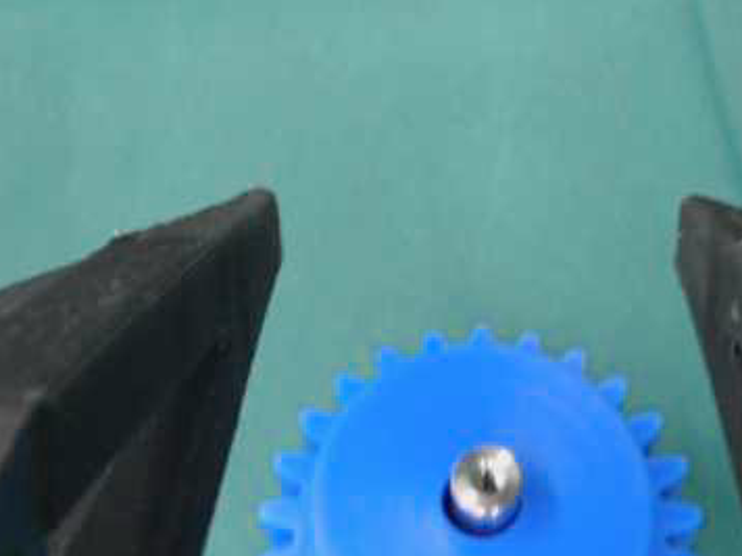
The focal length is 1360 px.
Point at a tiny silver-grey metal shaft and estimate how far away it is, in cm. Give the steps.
Pixel: (482, 486)
Opposite edges: (483, 446), (483, 534)
Size in the image = 534 - 446 = 88 px
True size ≈ 1.4 cm
Depth = focal length * true size / size in the image = 1360 * 1.4 / 88 = 21.6 cm
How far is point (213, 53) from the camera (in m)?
0.337
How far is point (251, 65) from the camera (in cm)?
33.5
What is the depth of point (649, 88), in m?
0.333
